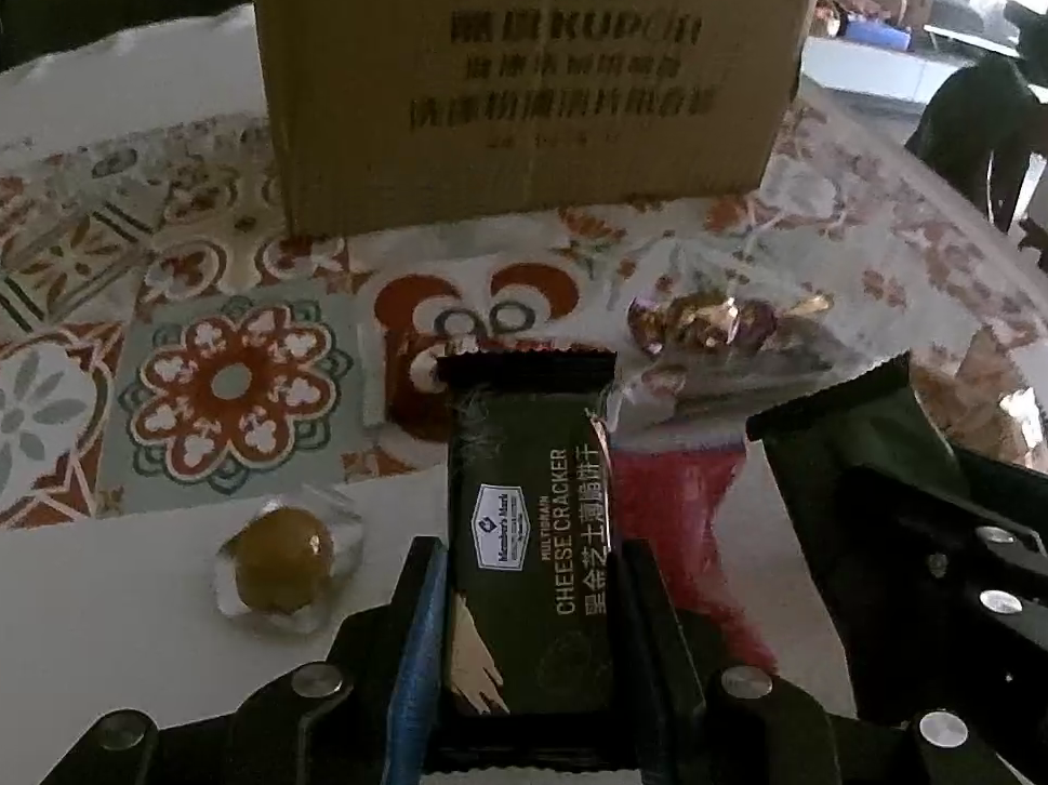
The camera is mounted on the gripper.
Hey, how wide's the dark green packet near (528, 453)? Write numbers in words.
Three centimetres
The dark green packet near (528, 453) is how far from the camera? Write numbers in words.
Thirteen centimetres
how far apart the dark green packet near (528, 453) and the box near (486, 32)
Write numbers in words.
Sixteen centimetres
